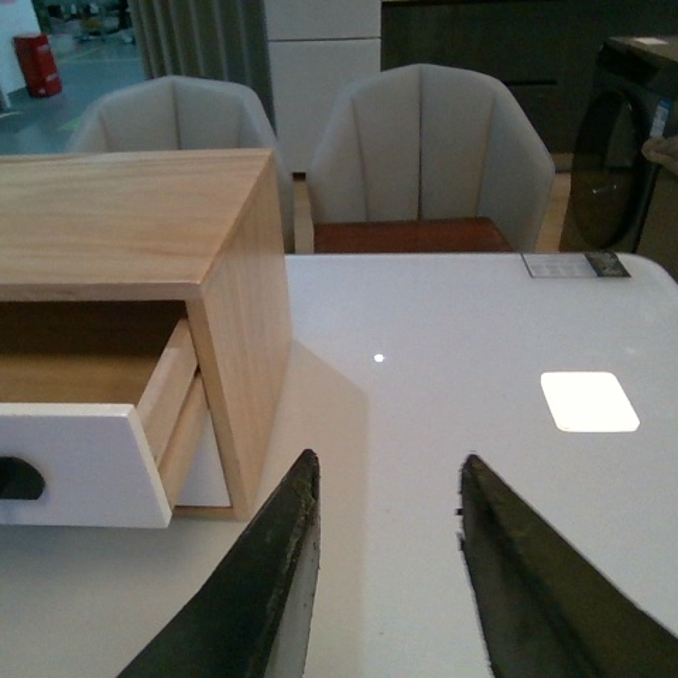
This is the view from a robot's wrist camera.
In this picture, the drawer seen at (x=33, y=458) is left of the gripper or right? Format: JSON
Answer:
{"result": "left"}
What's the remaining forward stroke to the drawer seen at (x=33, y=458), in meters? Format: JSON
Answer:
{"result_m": 0.121}
